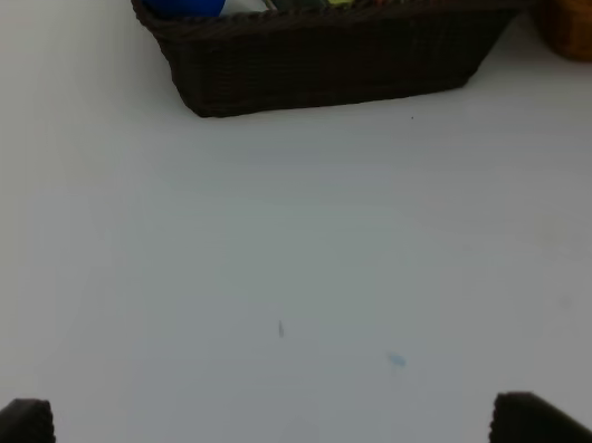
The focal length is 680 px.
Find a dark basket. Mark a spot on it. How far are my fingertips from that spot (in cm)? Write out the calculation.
Where the fingertips would meet: pixel (272, 418), depth ≈ 12.4 cm
Dark basket: pixel (326, 65), depth ≈ 50.7 cm
Ahead = object depth − fingertip depth = 50.7 − 12.4 = 38.3 cm
Right of the fingertips ≈ 5.1 cm
Down from the fingertips ≈ -17.0 cm
Total distance = √(ahead² + right² + down²) = √(38.3² + 5.1² + (-17.0)²) = 42.2 cm
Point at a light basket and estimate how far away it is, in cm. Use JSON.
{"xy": [572, 15], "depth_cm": 55.9}
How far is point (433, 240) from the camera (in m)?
0.475
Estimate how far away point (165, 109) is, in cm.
54.5
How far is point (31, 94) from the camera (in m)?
0.550
